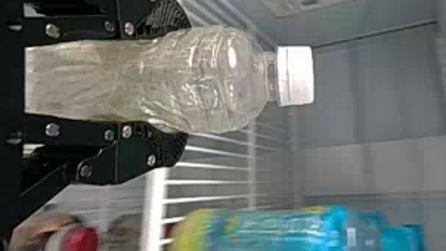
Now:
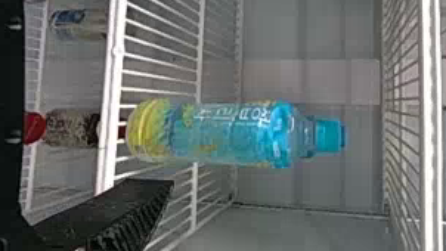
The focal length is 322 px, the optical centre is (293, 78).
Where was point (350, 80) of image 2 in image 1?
[421, 162]
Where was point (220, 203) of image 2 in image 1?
out of view
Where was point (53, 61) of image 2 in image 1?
hidden
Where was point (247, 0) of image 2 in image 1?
hidden
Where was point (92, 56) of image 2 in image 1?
hidden
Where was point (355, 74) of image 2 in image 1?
[426, 155]
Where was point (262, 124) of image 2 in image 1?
[313, 239]
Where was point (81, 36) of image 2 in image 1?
hidden
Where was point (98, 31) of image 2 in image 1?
hidden
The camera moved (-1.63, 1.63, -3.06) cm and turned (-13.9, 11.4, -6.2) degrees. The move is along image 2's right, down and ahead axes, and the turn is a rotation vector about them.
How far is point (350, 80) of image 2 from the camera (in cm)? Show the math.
In image 1: (421, 162)
Lens distortion: small
Corrected for the turn = (421, 162) rotated by (13.9, -11.4, 6.2) degrees = (343, 88)
Shift in y = 88 − 80 = 8 px, too small to triangulate
Depth by eye ≈ 59.0 cm
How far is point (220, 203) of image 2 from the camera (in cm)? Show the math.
In image 1: out of view, so can't triangulate
Depth by eye ≈ 59.2 cm
